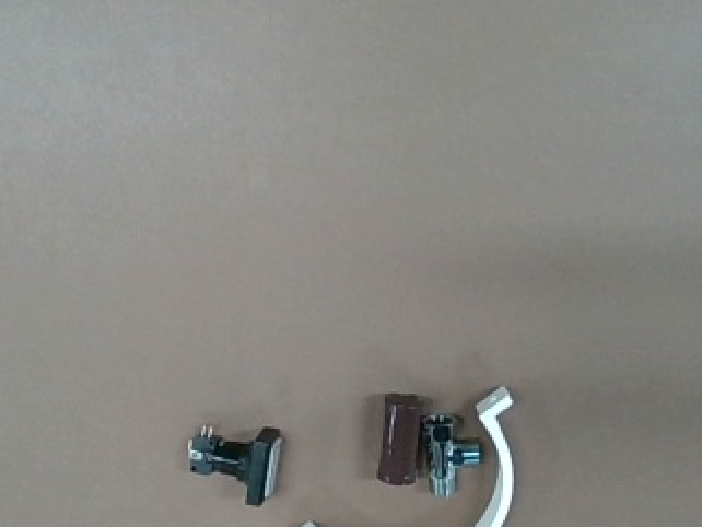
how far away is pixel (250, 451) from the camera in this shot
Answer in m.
0.594 m
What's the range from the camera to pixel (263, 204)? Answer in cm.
59.1 cm
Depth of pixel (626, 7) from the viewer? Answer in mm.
583 mm
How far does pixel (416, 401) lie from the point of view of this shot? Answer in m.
0.601 m
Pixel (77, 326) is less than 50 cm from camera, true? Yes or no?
no
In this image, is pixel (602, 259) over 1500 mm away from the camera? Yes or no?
no
